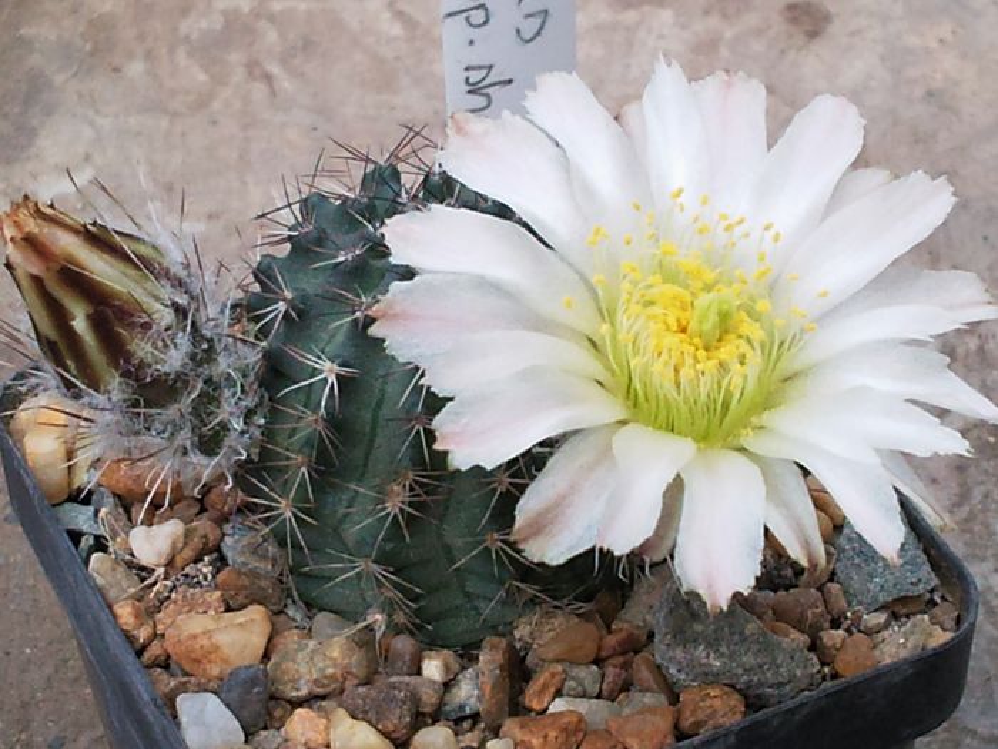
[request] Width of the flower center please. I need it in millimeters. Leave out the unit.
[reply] 16
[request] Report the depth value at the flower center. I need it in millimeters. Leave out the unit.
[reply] 184
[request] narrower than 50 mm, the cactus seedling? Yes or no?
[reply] Yes
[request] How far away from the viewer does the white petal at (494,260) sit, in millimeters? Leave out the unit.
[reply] 181
